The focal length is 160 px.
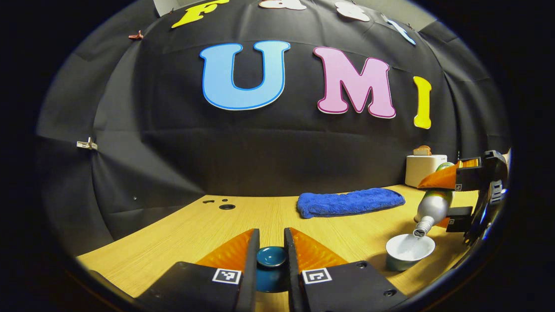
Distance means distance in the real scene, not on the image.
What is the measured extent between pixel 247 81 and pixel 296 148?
1.048 ft

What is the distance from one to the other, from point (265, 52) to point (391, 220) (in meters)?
0.730

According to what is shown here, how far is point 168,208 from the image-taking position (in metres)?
0.503

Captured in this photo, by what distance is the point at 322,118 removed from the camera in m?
0.547

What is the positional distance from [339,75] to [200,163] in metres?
0.655

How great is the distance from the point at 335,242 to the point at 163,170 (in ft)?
2.093

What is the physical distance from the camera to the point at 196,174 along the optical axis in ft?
1.829

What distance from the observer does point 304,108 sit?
1.754ft

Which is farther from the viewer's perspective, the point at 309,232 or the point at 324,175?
the point at 324,175

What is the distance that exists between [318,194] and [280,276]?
0.513m

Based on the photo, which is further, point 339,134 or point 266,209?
point 339,134

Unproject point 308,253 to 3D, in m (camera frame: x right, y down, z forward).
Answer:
(0.021, 0.072, 0.085)

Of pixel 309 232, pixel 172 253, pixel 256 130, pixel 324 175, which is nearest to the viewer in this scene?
pixel 172 253

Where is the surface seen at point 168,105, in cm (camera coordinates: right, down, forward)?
(-40.4, -21.8, 47.1)

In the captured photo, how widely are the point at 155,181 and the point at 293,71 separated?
0.708 metres

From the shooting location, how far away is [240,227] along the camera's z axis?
13.53 inches

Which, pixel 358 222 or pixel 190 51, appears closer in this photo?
pixel 358 222

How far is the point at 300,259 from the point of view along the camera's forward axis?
0.257 ft

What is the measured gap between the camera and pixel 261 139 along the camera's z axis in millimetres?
548

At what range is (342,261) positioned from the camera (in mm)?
70

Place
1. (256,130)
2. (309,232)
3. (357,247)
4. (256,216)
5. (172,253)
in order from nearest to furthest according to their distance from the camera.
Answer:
(172,253) → (357,247) → (309,232) → (256,216) → (256,130)

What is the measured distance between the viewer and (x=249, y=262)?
0.074 meters

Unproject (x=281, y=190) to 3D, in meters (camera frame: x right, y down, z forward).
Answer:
(0.016, 0.150, 0.601)
